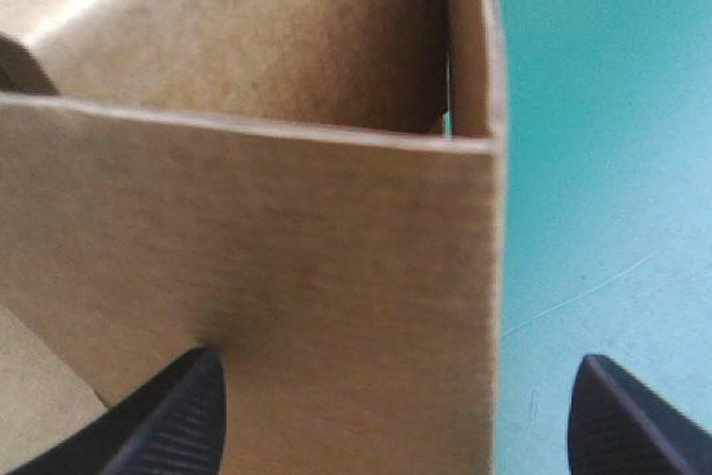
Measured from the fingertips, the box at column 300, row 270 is 3.9cm away.
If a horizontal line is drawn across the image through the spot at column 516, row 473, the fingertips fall above it.
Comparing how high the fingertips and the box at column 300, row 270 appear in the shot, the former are lower.
